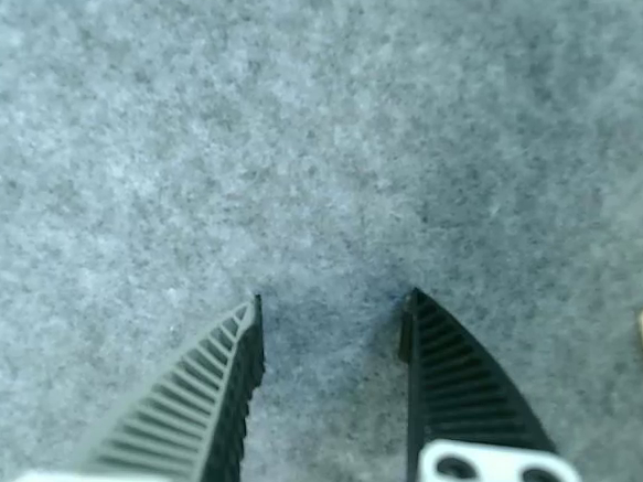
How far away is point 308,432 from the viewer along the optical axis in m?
0.128

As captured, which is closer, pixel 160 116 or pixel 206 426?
pixel 206 426

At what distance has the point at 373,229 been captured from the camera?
0.113m

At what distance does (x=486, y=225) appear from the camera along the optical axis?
0.372ft

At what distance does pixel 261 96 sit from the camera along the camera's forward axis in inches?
4.28

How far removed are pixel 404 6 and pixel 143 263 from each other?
0.081 metres

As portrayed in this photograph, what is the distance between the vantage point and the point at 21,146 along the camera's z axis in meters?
0.114

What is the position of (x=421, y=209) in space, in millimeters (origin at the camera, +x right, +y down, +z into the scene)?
(23, -7, 112)

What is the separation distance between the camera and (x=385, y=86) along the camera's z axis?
10.5 centimetres

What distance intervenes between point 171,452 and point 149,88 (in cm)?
7.6

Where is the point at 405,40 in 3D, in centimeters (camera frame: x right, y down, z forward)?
(1.7, -4.0, 10.2)

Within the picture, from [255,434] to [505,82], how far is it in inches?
4.00

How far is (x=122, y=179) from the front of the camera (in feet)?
0.379

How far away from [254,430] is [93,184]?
2.83 inches

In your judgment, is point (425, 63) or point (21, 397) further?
point (21, 397)

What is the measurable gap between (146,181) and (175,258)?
0.019m

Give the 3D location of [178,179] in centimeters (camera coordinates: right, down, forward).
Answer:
(-3.3, -1.4, 11.5)

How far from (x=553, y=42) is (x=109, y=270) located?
11.0 centimetres

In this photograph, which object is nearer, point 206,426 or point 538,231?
point 206,426

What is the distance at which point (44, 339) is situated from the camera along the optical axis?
0.125 metres

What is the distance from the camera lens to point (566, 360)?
12.4cm
